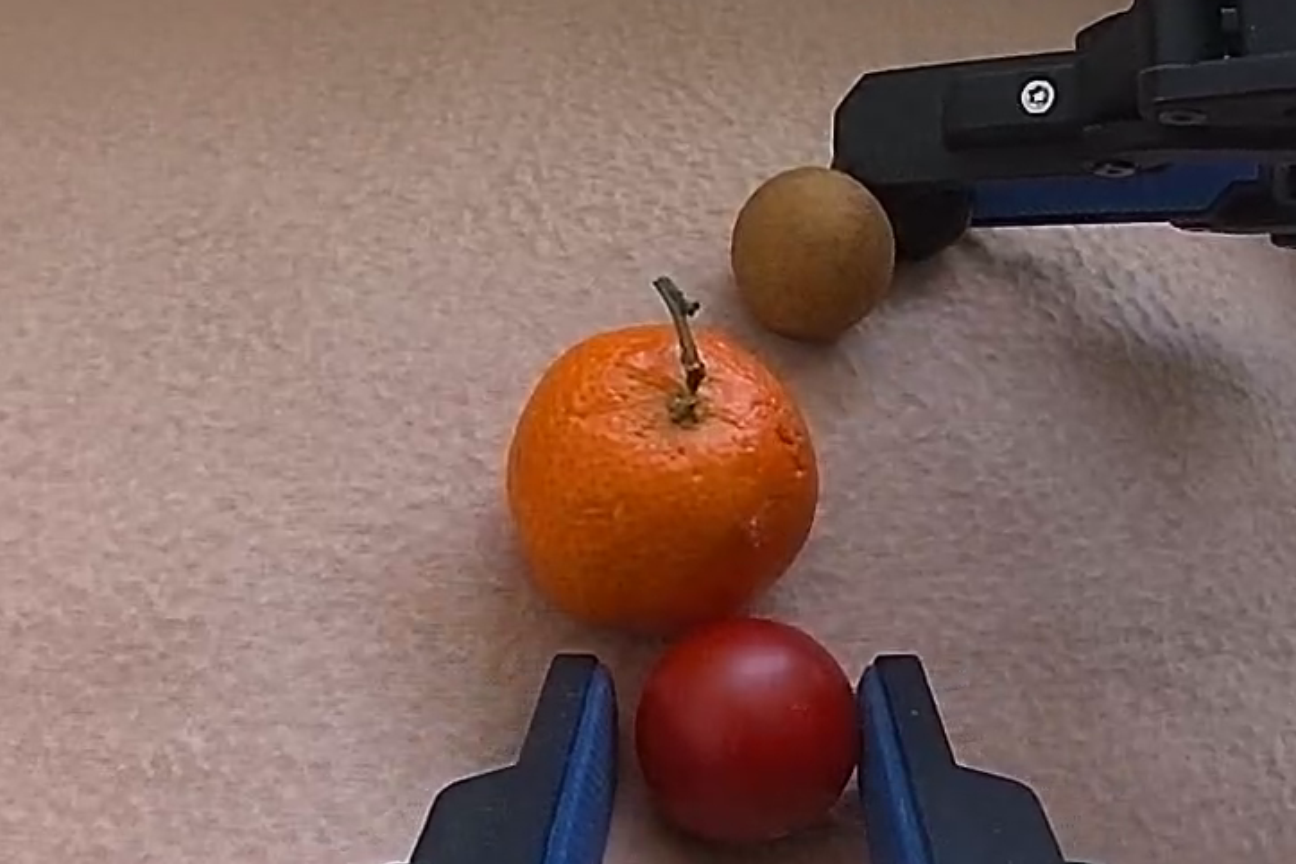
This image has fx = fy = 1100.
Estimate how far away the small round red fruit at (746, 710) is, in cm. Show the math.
True size ~ 2.5 cm
Endpoints: (746, 617), (746, 846)
Size in pixels = 846 - 617 = 229 px
Depth = focal length * true size / size in pixels = 1100 * 2.5 / 229 = 12.0 cm
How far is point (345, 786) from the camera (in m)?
0.109
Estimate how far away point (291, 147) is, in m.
0.166
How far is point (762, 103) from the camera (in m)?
0.204
